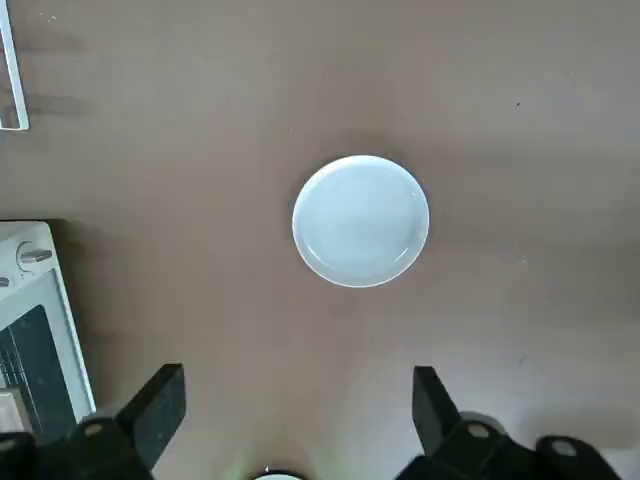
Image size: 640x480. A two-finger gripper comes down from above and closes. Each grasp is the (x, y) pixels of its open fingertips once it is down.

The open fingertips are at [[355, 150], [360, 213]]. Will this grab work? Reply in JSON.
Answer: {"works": true}

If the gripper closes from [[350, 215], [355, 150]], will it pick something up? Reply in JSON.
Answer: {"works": true}

